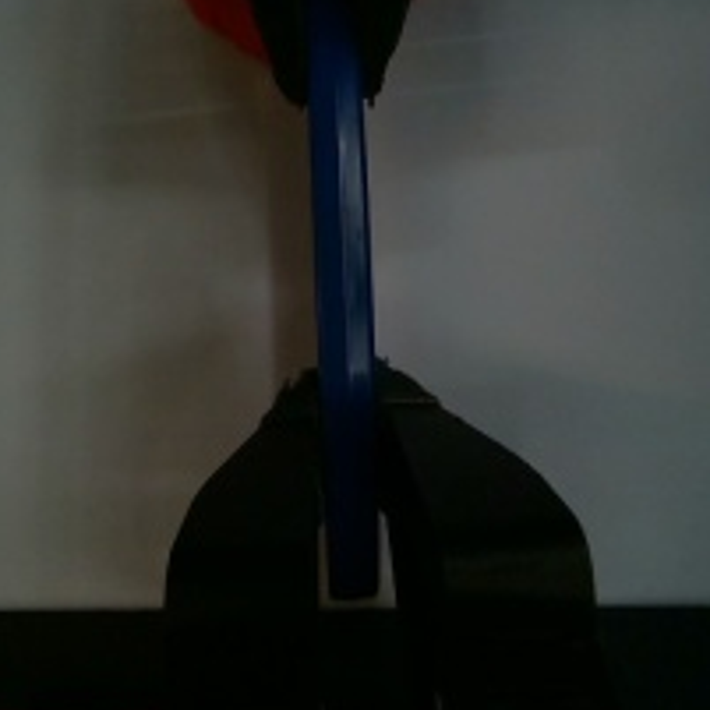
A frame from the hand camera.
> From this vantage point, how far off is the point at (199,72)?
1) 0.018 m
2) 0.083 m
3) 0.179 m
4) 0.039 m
3) 0.179 m
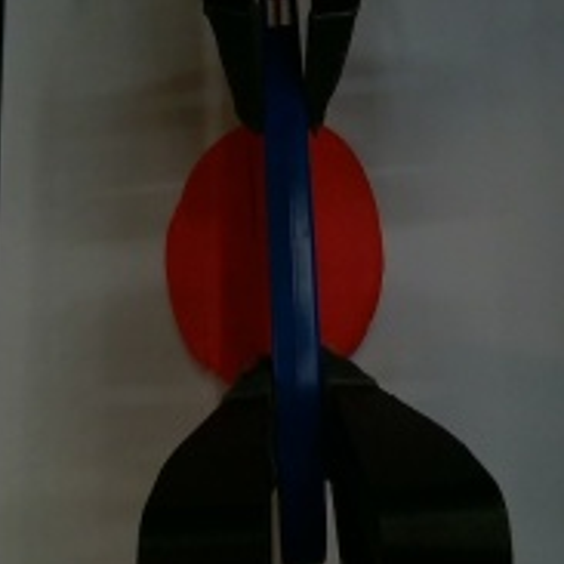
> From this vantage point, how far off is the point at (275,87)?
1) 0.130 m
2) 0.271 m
1) 0.130 m
